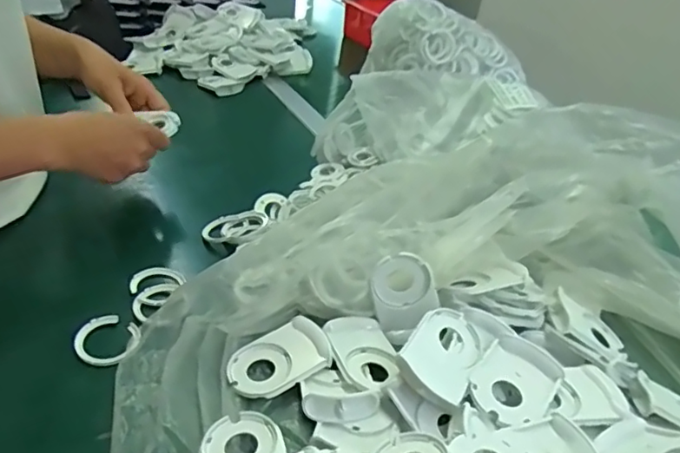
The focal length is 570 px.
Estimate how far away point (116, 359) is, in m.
0.462
